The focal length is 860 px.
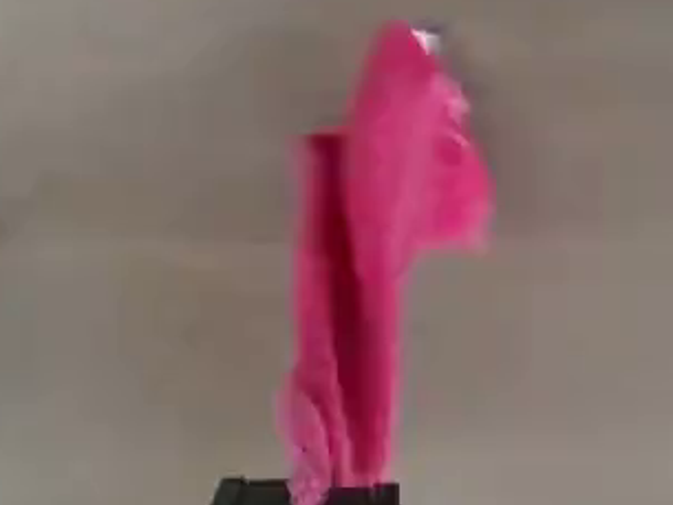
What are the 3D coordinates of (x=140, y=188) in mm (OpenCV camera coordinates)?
(-108, -35, 473)

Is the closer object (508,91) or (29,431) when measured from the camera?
(508,91)

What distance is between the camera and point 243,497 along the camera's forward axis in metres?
0.136

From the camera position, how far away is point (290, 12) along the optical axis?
43.0cm

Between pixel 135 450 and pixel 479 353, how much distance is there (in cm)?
22.9

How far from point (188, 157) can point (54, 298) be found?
12.3 centimetres

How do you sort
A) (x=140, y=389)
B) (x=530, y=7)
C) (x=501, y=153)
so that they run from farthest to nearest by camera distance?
(x=140, y=389), (x=501, y=153), (x=530, y=7)

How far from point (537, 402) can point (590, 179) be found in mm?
149

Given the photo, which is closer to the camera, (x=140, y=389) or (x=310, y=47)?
(x=310, y=47)

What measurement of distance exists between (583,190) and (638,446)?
0.185 m

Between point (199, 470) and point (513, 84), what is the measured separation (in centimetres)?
31.4

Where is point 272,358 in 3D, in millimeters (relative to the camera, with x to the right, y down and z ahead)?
(-39, 64, 519)

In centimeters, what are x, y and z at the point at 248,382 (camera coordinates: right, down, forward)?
(-5.4, 8.0, 52.7)

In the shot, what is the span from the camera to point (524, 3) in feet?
1.395

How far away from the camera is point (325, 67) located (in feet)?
1.450

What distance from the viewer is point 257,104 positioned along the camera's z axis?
451mm

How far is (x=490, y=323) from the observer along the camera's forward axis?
505 mm

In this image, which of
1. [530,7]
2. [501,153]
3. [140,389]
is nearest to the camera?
[530,7]

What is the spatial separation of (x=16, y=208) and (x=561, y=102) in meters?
0.303

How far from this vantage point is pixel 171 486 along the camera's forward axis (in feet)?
1.850

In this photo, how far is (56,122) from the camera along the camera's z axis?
45.8cm

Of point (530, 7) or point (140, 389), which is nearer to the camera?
point (530, 7)

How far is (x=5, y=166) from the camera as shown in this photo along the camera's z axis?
1.540 feet
